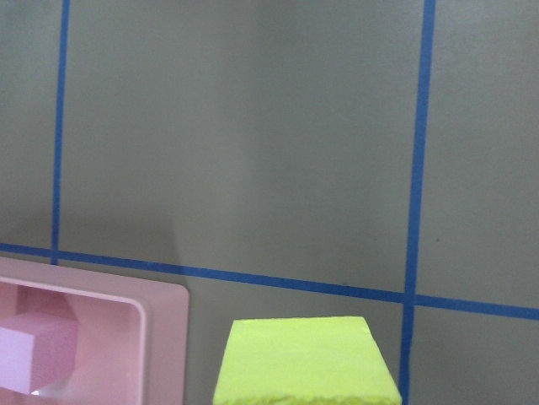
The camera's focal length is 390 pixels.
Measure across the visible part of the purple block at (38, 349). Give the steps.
True size ≈ 8.6 cm
Edges: (38, 312), (38, 388)
Size in pixels = 388 - 312 = 76 px
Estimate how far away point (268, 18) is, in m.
0.397
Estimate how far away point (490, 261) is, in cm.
34.2
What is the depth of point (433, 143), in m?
0.355
